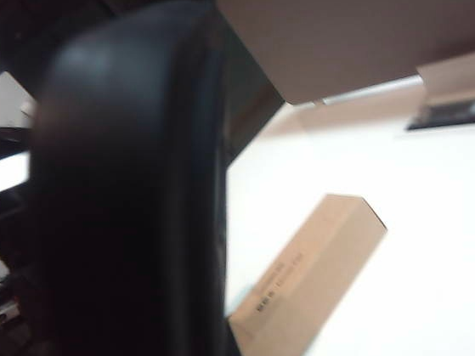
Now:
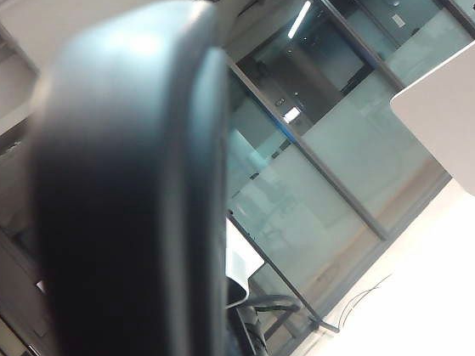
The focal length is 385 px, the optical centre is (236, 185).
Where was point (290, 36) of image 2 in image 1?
out of view
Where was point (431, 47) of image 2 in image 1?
out of view
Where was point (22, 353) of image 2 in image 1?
out of view
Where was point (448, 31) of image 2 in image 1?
out of view
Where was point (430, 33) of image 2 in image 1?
out of view
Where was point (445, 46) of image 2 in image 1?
out of view
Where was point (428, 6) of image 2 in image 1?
out of view
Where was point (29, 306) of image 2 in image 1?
out of view
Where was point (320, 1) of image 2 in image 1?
out of view
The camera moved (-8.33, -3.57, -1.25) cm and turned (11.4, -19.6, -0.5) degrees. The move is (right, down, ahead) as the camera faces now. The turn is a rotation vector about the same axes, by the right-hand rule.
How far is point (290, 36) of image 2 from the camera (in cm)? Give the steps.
Same point in image 1: out of view, so can't triangulate
Depth ≈ 291.7 cm
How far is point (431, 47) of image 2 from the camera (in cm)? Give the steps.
Same point in image 1: out of view, so can't triangulate
Depth ≈ 289.9 cm
